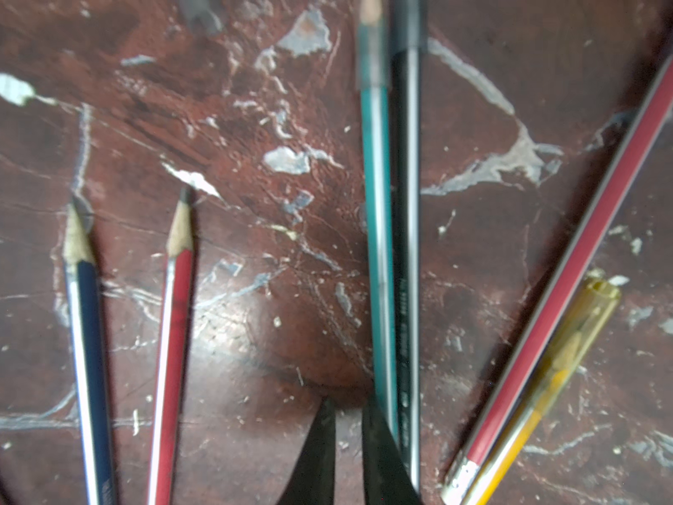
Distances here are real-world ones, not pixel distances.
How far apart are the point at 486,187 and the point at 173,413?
12.4 centimetres

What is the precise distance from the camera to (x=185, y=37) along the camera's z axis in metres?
0.076

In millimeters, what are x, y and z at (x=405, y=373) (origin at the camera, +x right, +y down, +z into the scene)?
(23, 38, 96)

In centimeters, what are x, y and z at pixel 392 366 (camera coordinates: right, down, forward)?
(1.8, 3.5, 9.2)

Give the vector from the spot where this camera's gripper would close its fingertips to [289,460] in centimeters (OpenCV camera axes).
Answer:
(-2.2, 2.1, 1.0)

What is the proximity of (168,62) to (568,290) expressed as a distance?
0.134 metres

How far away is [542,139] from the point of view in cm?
8.6

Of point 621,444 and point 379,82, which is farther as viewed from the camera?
point 621,444

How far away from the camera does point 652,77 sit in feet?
0.273

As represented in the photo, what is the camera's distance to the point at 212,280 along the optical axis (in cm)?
9.1

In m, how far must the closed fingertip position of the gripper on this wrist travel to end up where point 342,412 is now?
0.008

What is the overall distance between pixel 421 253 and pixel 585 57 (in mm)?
73

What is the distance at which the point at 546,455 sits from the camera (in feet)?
0.366

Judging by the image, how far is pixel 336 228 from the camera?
89 mm

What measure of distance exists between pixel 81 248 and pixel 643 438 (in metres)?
0.213

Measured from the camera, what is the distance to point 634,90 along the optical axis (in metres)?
0.084

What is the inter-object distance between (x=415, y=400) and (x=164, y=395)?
8.4cm

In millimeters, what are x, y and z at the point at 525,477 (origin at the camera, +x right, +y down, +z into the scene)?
(77, 86, 113)

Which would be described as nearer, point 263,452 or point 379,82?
point 379,82

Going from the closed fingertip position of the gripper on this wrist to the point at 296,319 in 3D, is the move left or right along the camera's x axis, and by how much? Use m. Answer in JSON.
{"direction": "left", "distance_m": 0.017}

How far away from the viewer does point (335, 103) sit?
3.20 inches

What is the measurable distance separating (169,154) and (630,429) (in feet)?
0.634

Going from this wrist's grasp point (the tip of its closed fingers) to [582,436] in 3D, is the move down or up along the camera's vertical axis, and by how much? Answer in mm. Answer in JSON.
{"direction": "down", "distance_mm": 19}

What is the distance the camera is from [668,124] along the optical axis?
8.6 cm

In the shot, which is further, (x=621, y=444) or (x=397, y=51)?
(x=621, y=444)
